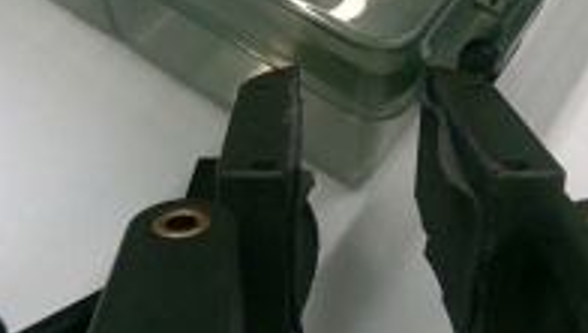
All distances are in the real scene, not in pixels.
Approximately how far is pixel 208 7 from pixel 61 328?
56mm

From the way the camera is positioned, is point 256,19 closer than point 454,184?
No

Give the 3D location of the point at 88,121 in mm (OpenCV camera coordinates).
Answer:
(-43, -10, 137)

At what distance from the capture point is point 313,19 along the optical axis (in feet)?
0.307

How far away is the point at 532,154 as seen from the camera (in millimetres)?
75

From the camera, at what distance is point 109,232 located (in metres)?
0.125

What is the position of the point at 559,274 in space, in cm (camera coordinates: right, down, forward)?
(2.8, 1.1, 6.8)

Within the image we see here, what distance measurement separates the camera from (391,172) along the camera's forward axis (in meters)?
0.132

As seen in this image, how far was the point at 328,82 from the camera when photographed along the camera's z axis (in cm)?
10.0

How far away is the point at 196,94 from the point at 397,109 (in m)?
0.058

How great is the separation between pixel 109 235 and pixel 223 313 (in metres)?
0.071

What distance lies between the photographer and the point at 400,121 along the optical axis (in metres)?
0.122

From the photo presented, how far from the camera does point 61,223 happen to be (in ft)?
0.414

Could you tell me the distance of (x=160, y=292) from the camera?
62 millimetres

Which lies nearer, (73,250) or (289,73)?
(289,73)

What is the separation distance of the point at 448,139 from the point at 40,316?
0.259 feet

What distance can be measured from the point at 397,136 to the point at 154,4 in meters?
0.053

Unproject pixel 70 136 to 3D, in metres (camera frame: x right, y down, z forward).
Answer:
(-0.046, -0.006, 0.135)

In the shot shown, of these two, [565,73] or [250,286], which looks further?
[565,73]

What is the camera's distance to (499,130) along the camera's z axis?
0.262 ft

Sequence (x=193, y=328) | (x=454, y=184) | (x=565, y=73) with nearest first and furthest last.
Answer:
(x=193, y=328), (x=454, y=184), (x=565, y=73)

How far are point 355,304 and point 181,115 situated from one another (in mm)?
54

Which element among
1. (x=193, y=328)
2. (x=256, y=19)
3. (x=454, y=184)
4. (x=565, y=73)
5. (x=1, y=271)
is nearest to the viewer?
(x=193, y=328)
